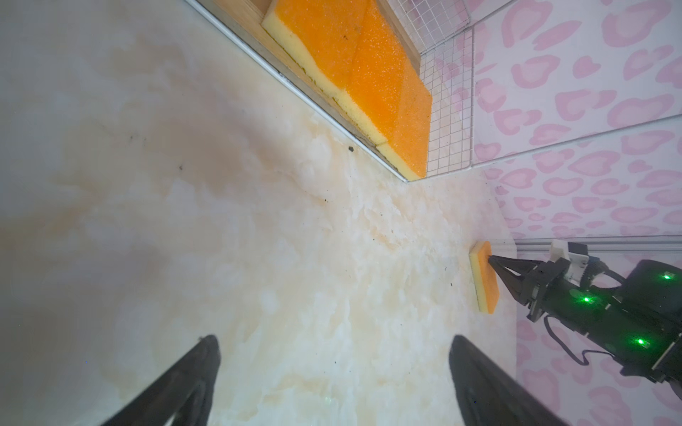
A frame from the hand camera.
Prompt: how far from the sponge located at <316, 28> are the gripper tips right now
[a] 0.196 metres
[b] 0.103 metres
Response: a

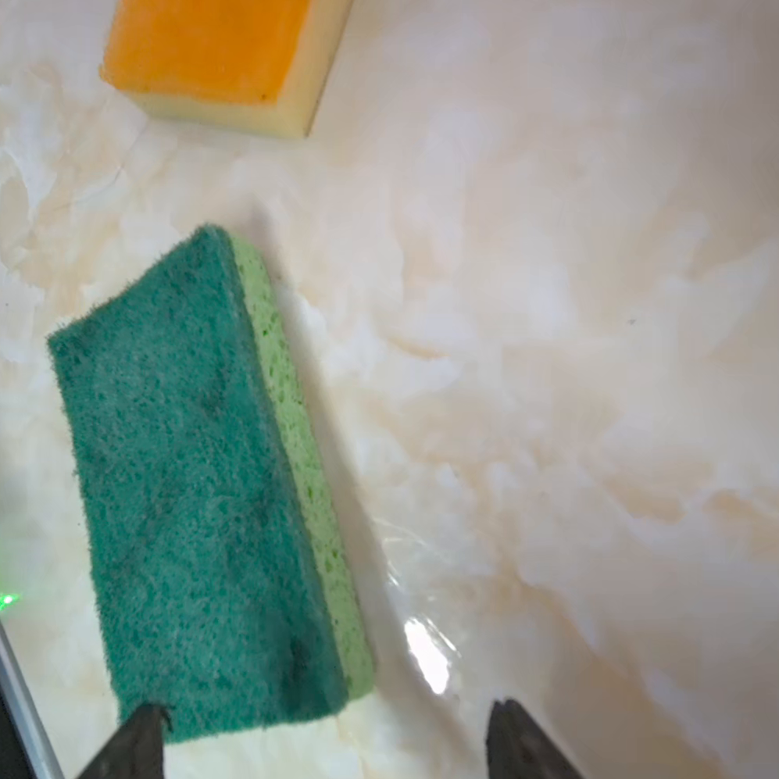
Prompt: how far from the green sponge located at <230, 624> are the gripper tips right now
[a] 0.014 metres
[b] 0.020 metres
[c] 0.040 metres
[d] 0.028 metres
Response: c

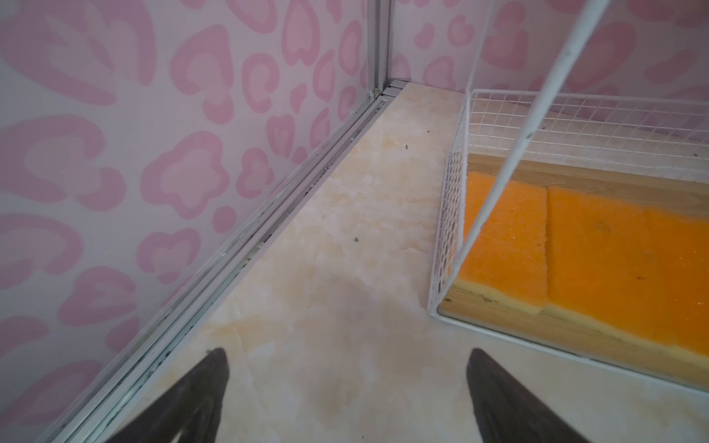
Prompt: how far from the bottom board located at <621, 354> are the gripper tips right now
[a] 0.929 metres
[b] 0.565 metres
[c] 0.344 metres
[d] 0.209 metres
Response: d

